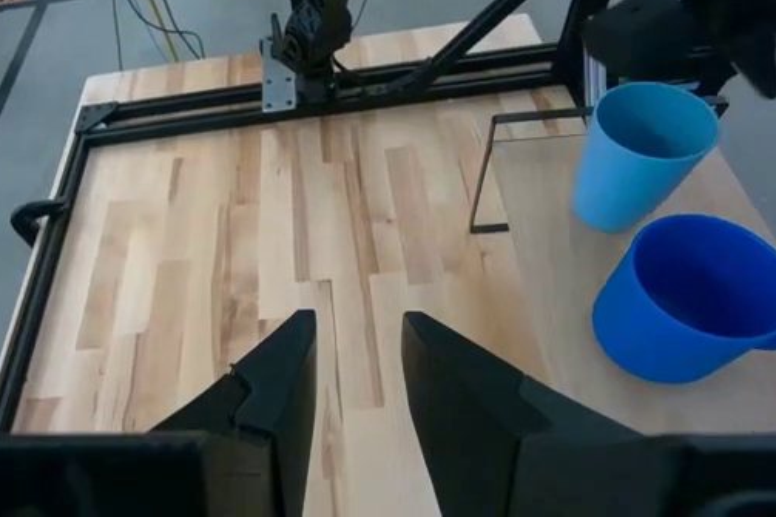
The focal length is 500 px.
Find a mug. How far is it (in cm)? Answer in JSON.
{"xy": [704, 292], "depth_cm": 33.9}
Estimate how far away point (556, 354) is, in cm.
36.7
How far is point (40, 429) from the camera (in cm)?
54.1
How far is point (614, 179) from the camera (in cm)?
36.6
